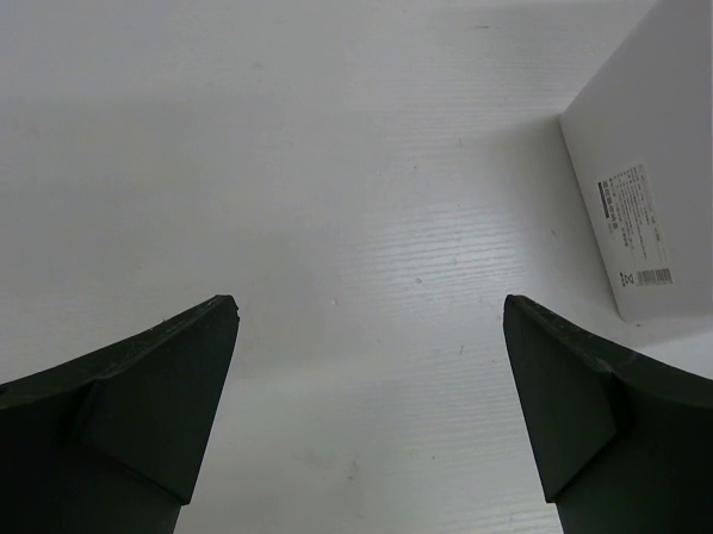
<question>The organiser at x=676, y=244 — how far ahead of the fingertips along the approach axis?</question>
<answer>Roughly 6.0 centimetres.</answer>
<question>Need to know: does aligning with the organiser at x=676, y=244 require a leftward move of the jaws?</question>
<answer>No.</answer>
